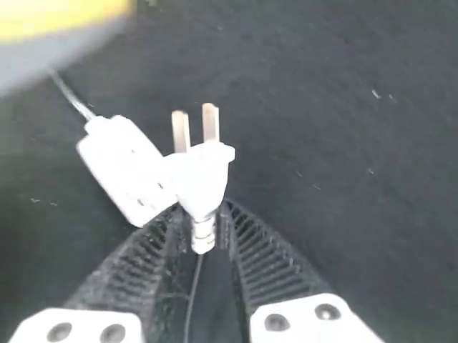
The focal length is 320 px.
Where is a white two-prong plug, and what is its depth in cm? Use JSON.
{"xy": [197, 167], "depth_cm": 11.3}
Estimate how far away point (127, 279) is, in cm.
8.7
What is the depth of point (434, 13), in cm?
19.7
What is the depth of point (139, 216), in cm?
15.4
